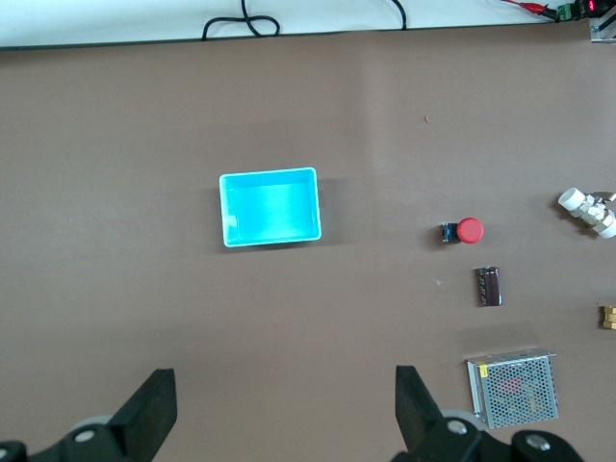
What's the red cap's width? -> Around 3.9cm
